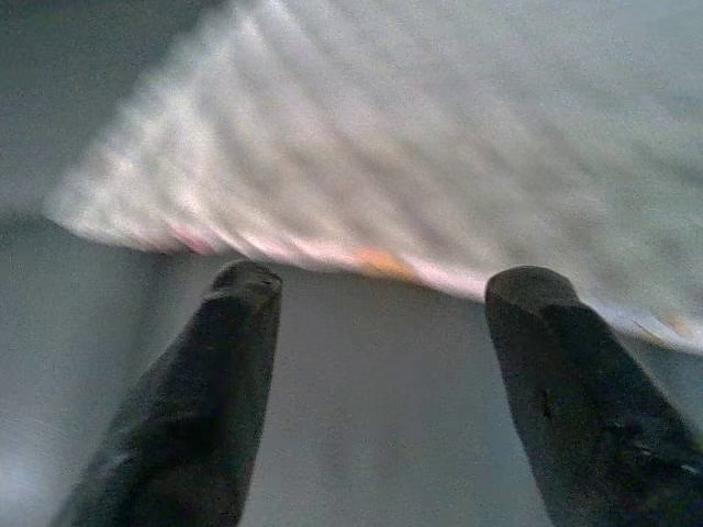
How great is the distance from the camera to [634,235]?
0.431 ft

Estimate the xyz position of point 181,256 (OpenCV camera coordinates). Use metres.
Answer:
(-0.089, -0.003, 0.228)

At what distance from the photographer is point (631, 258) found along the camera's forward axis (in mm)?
130

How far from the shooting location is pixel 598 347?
66 millimetres

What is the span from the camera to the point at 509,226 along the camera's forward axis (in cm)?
13.9

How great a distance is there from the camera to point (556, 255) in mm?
134

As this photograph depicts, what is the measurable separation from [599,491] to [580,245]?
8.8 cm

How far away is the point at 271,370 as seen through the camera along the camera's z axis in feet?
0.30

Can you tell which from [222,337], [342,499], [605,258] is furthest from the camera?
[342,499]

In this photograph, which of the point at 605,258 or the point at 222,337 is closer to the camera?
the point at 222,337

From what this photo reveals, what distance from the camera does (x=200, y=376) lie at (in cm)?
6.2

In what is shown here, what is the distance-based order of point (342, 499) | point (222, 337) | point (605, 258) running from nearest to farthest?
1. point (222, 337)
2. point (605, 258)
3. point (342, 499)

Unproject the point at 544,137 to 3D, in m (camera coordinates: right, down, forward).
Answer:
(0.063, -0.041, 0.148)

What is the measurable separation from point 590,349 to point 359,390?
0.409ft

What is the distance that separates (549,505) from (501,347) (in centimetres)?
3.4

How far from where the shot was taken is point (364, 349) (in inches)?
7.22

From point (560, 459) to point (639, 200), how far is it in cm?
9.8

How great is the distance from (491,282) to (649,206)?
70mm

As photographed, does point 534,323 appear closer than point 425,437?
Yes

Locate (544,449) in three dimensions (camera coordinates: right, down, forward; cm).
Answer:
(3.2, 3.2, 7.6)

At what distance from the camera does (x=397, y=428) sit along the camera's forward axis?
17.4 cm

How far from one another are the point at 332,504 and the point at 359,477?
0.01 meters
